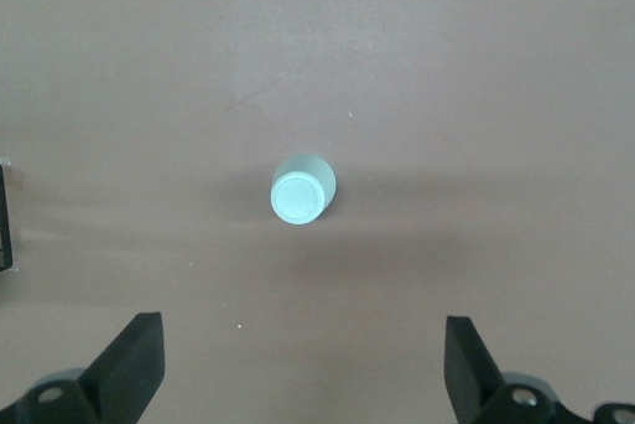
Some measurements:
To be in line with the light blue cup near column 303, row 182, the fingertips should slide 2.4 centimeters to the left.
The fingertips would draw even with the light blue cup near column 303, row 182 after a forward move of 32.8 centimeters.
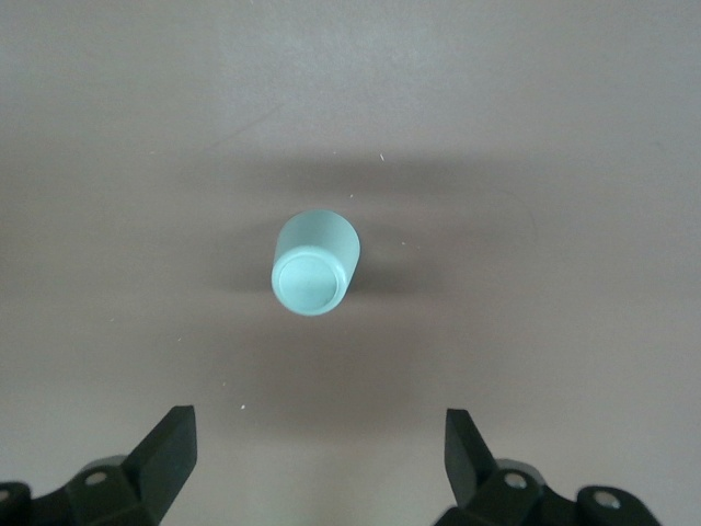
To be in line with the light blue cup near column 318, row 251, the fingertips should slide 1.3 centimeters to the left.
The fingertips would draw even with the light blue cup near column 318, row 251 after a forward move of 15.0 centimeters.
